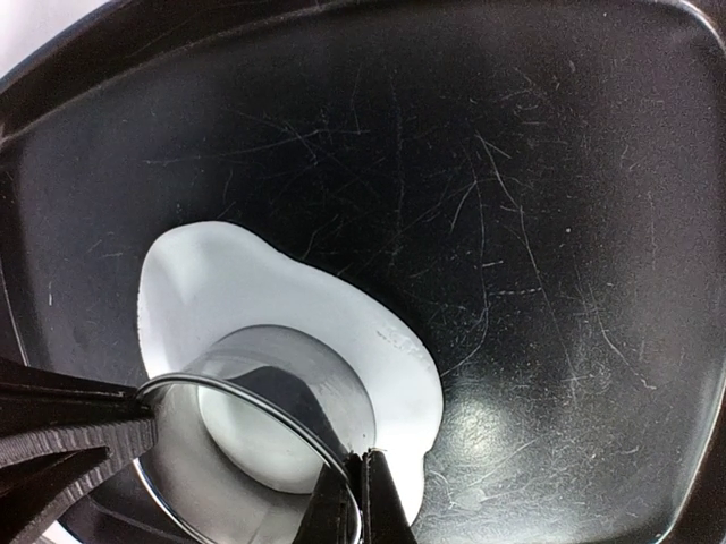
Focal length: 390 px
Let me know the depth of the surface at [115, 309].
0.129 meters.
How far is the surface at [82, 419] from where the picture was taken?
0.071 meters.
Give the depth of the surface at [233, 181] relative to the camera.
0.107 meters.
Which one is closer up, the surface at [530, 220] or the surface at [120, 247]?
The surface at [530, 220].
In terms of depth, which comes first from the camera: the surface at [287, 355] or the surface at [472, 42]?
The surface at [472, 42].
